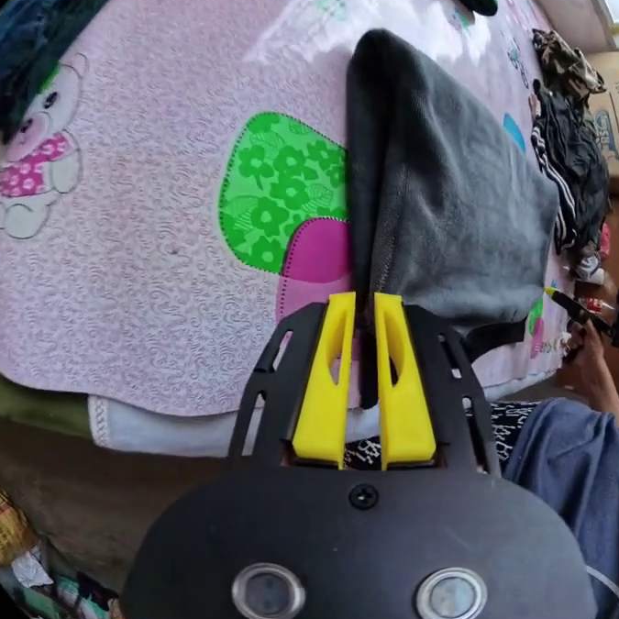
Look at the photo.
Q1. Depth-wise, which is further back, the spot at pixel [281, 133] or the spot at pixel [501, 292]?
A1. The spot at pixel [501, 292]

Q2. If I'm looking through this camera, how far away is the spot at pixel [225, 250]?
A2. 18.2cm

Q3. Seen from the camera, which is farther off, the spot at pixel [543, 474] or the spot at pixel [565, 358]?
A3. The spot at pixel [565, 358]

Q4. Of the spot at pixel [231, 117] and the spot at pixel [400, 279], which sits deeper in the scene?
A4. The spot at pixel [400, 279]

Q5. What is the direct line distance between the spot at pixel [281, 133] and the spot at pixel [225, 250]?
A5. 10.4cm

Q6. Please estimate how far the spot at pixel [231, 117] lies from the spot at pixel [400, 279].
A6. 19.4cm

